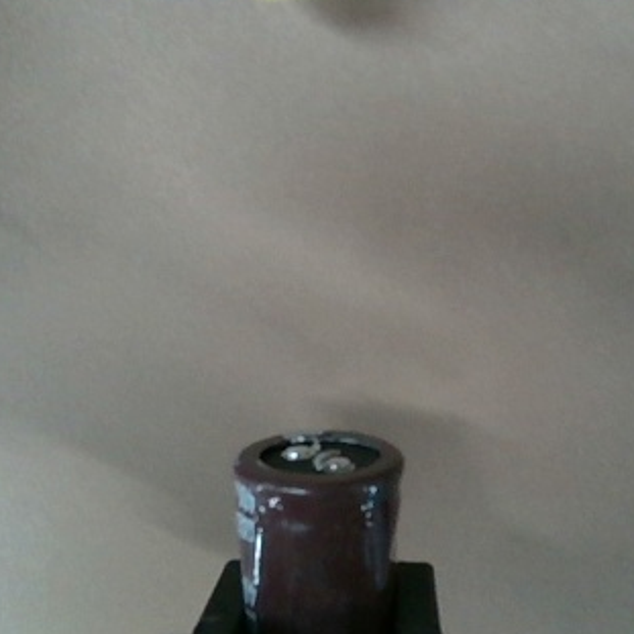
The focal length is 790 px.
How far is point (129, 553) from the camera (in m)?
0.21
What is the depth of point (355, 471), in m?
0.14
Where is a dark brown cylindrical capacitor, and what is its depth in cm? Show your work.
Location: (317, 492)
Opposite edges: (251, 621), (392, 621)
Size in pixels = 392 - 251 = 141 px
Actual size ≈ 2.5 cm
Distance = focal length × actual size / size in pixels = 790 × 2.5 / 141 = 14.0 cm
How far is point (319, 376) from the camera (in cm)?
17.4
